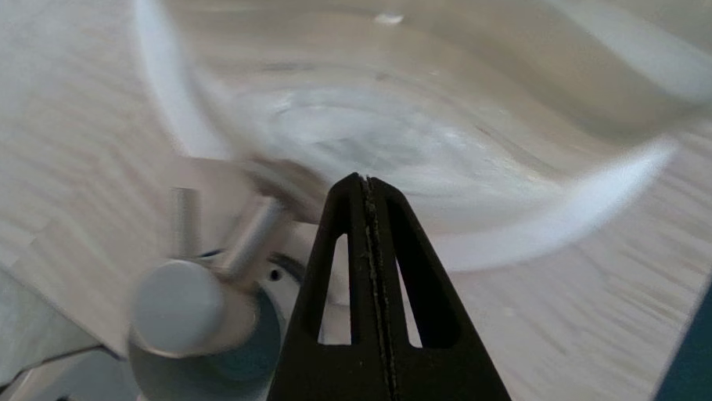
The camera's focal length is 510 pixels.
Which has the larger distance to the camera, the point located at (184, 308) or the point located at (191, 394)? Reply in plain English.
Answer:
The point located at (191, 394) is further.
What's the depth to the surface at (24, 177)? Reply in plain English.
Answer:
About 38.7 cm.
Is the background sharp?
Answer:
No, it's blurry.
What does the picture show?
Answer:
A gripper is held over a pale, wood-grained surface with a large whitish, see-through container on it and some grey, metallic-looking cylindrical parts at the lower left.
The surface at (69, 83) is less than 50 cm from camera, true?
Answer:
Yes.
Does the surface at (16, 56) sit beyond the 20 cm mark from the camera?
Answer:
Yes.
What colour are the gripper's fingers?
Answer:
They are black.
